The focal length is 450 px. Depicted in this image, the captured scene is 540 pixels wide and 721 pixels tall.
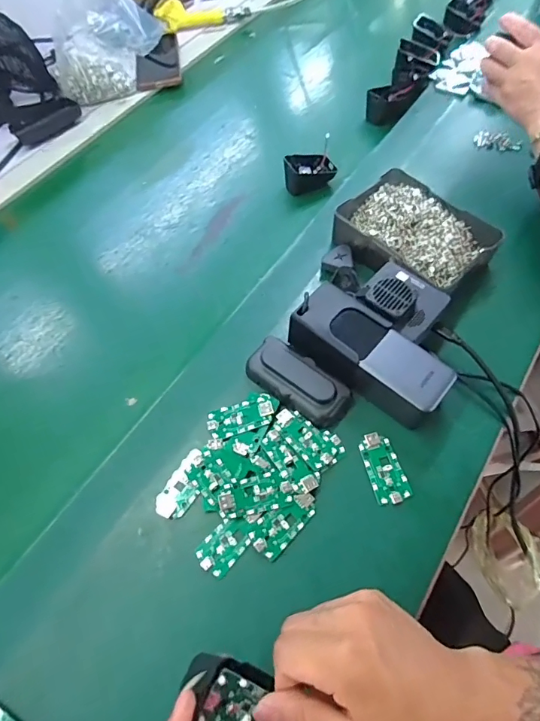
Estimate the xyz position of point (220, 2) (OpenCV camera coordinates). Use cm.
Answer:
(-10.3, -75.1, 93.6)

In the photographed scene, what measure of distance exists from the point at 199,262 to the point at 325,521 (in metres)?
0.341

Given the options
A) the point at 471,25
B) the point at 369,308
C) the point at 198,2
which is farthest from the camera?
the point at 198,2

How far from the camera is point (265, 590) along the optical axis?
365 mm

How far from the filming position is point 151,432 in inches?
16.68

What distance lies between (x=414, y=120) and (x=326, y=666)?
0.719 meters

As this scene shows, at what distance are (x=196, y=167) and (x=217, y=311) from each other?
27.2 centimetres

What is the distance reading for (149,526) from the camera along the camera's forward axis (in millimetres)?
388

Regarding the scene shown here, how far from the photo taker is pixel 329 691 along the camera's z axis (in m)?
0.233

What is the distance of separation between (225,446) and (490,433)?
254mm

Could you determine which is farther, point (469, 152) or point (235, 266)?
point (469, 152)

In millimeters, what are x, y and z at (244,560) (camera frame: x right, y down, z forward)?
(-21, 167, 373)

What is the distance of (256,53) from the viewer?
84.7cm

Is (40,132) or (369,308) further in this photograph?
(40,132)

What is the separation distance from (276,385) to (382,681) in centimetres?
25.7

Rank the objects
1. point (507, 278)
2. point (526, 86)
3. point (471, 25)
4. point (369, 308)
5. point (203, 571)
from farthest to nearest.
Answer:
1. point (471, 25)
2. point (507, 278)
3. point (526, 86)
4. point (369, 308)
5. point (203, 571)

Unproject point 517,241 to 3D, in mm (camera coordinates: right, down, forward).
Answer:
(311, -150, 559)

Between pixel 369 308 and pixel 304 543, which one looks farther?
pixel 369 308

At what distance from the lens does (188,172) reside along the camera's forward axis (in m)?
0.664

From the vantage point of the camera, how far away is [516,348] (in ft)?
1.955

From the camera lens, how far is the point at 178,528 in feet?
1.269

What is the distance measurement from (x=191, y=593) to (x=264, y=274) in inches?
13.61

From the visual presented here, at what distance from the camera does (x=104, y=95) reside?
747 mm
